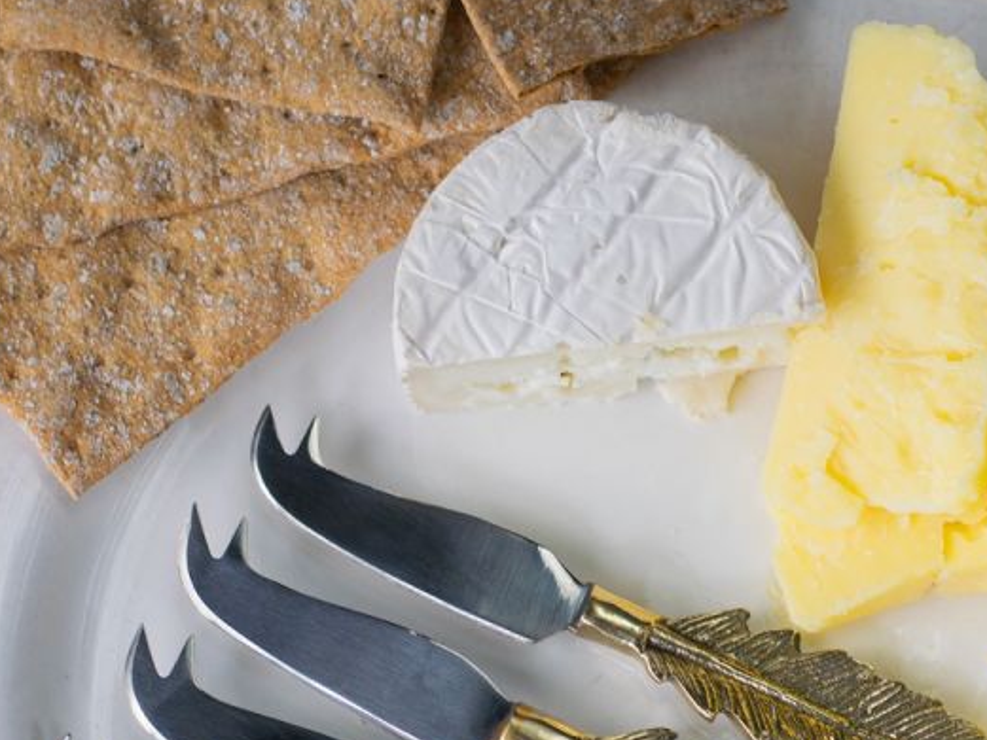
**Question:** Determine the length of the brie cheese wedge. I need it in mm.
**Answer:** 70 mm

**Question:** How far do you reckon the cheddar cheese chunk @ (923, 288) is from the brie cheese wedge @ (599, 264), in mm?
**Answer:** 55 mm

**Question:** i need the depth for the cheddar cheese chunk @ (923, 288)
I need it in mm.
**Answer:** 413 mm

